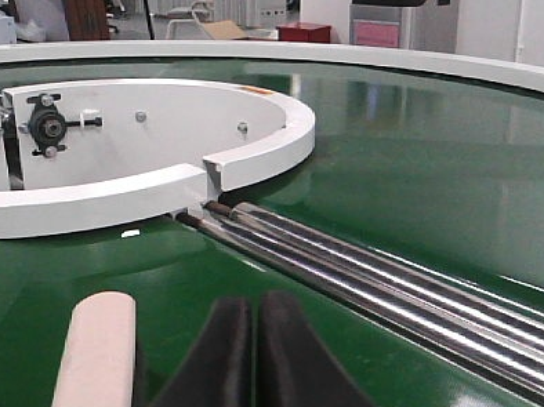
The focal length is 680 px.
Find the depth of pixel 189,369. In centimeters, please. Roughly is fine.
10 centimeters.
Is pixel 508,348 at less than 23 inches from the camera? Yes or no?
Yes
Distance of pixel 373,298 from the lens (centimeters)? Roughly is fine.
53 centimeters, roughly.
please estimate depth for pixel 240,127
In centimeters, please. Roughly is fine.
108 centimeters or so.
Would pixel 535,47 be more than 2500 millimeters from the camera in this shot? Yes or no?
Yes
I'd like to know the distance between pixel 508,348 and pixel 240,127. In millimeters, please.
I get 684 millimeters.
